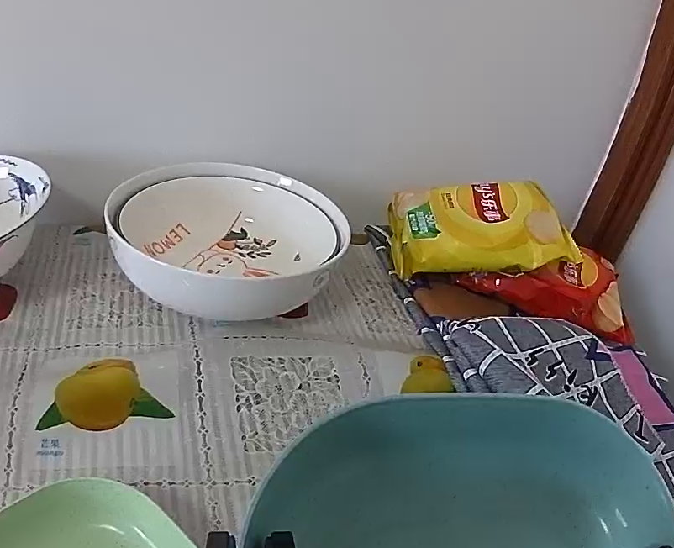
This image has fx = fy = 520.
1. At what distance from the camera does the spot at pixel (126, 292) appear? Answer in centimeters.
40.2 cm
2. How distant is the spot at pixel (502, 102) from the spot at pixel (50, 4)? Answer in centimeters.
47.2 cm
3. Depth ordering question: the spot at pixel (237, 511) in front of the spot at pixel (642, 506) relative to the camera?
No
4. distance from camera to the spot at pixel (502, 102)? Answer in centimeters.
56.8 cm
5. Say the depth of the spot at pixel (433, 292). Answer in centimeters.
49.5 cm
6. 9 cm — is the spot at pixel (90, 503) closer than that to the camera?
No
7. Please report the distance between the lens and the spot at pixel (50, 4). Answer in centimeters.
36.2 cm
